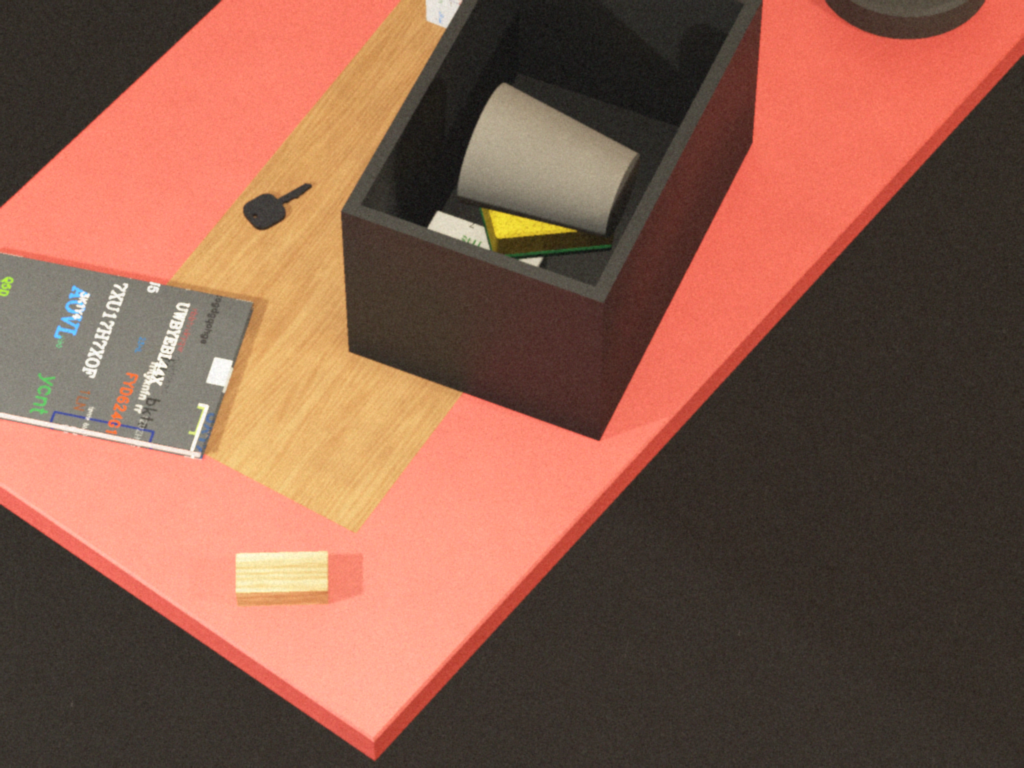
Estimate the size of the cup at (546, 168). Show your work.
Physical span ~ 12.3 cm
Opposite edges: (471, 138), (628, 201)
Span in pixels = sqrt((628 - 471)**2 + (201 - 138)**2) = 169 px
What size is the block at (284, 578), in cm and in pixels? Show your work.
Physical span ~ 6.4 cm
Opposite edges: (236, 580), (327, 577)
Span in pixels = sqrt((327 - 236)**2 + (580 - 577)**2) = 91 px
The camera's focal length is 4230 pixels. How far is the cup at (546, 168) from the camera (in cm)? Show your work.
Depth = focal length * physical span / span in pixels = 4230 * 12.3 / 169 = 307.9 cm
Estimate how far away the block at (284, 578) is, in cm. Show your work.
Depth = focal length * physical span / span in pixels = 4230 * 6.4 / 91 = 297.5 cm
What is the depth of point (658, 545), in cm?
380.2
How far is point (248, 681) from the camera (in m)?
3.72
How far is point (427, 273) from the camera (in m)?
2.98
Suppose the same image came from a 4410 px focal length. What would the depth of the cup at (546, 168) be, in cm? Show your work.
Depth = focal length * physical span / span in pixels = 4410 * 12.3 / 169 = 321.0 cm
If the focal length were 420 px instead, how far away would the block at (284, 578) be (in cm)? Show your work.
Depth = focal length * physical span / span in pixels = 420 * 6.4 / 91 = 29.5 cm
